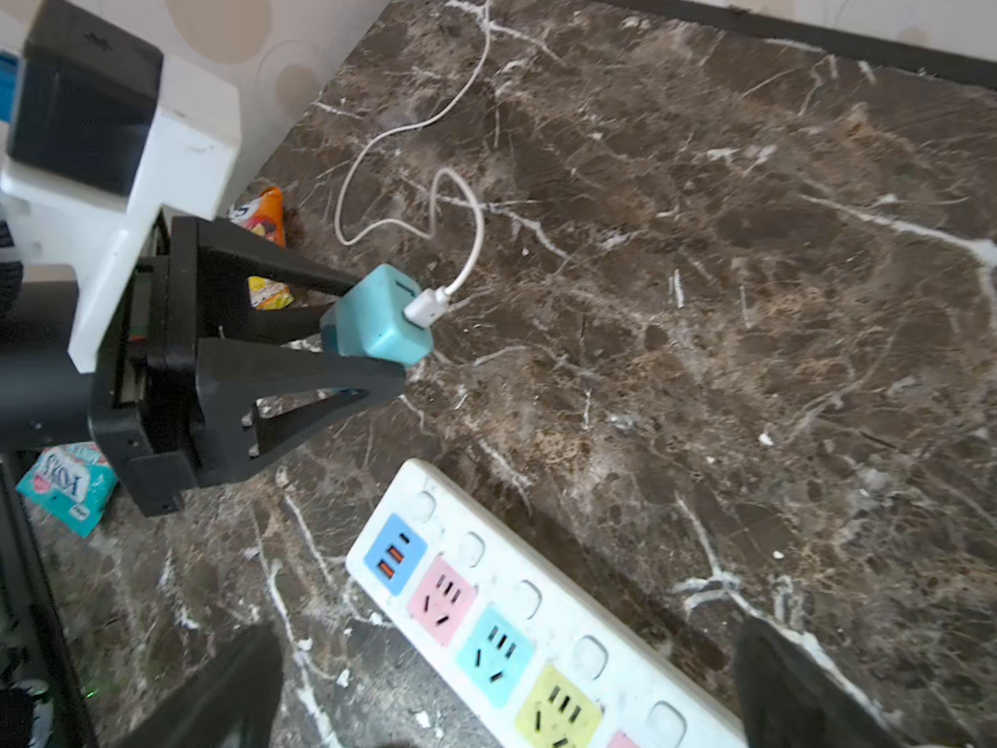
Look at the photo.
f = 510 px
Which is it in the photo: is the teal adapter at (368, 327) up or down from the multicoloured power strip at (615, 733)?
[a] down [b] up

[b] up

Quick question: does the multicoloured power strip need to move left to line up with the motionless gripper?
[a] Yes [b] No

[a] Yes

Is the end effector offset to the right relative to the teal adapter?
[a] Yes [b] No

[a] Yes

